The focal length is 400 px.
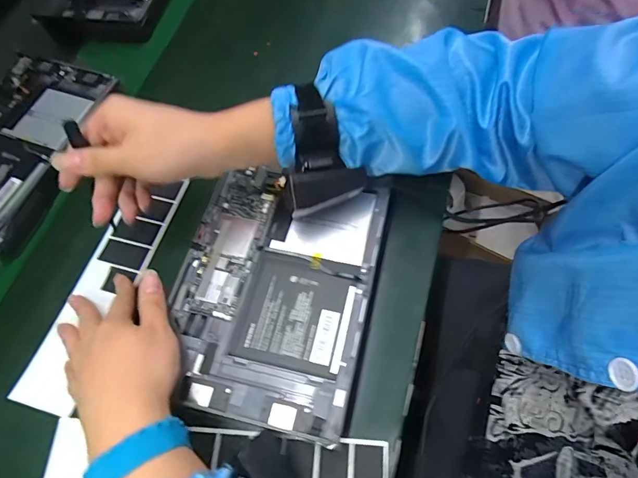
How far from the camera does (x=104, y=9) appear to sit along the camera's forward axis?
0.541 m

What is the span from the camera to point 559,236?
32.1 cm

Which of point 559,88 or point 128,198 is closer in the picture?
point 559,88

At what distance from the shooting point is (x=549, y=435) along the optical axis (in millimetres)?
318

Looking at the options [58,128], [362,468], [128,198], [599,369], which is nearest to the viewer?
[599,369]

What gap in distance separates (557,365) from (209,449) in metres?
0.284

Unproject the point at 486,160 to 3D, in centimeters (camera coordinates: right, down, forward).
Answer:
(14.5, -6.8, 33.7)

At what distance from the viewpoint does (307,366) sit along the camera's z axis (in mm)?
315

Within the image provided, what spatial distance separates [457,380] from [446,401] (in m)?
0.027

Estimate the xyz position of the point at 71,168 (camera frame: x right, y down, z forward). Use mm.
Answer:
(-184, -53, 304)

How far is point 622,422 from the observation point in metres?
0.226

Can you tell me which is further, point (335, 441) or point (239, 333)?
point (239, 333)

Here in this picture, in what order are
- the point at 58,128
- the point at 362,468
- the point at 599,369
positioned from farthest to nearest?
the point at 58,128, the point at 362,468, the point at 599,369

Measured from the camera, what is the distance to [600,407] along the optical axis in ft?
0.819

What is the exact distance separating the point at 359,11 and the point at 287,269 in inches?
16.73

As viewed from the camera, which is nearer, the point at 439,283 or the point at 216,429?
the point at 216,429

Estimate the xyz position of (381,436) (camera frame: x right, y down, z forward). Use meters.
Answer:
(0.050, 0.156, 0.310)

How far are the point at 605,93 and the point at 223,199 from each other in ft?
1.020

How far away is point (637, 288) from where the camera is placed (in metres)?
0.220

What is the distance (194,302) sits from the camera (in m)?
0.347

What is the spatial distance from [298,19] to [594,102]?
462 millimetres

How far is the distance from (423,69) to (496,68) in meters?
0.059

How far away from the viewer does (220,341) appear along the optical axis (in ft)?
1.089
